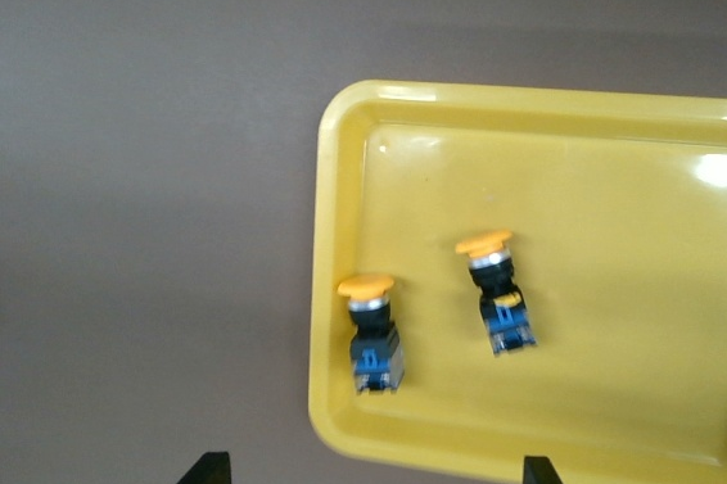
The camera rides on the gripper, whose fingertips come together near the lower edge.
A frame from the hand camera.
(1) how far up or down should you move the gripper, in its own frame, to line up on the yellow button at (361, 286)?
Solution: Up 1.5in.
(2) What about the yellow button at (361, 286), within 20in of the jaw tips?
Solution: Yes.
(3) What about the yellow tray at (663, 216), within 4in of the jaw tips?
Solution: No.
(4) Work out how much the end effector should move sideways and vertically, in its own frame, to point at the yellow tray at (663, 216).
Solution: Right 7.0in; up 3.4in.
